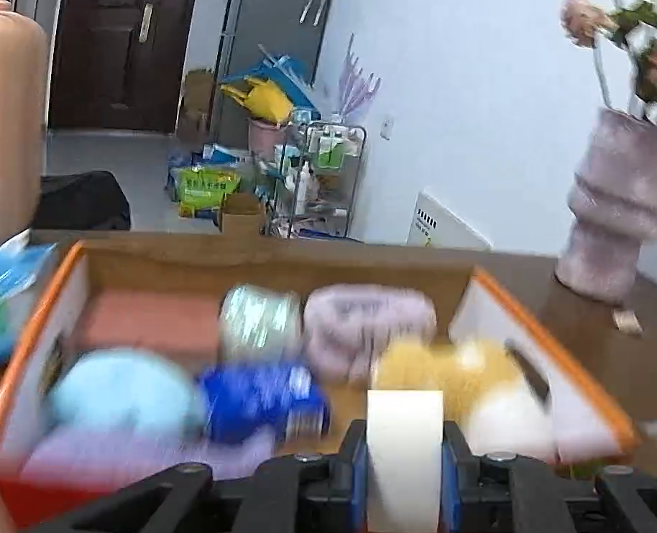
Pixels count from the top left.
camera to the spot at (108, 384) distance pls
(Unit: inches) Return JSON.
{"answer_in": 10.9}
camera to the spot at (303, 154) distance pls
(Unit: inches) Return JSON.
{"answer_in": 83.2}
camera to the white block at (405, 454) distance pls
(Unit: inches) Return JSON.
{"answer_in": 4.9}
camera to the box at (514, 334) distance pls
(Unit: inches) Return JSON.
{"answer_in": 15.1}
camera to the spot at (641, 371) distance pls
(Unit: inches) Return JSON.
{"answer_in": 18.4}
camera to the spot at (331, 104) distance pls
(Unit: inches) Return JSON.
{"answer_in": 100.9}
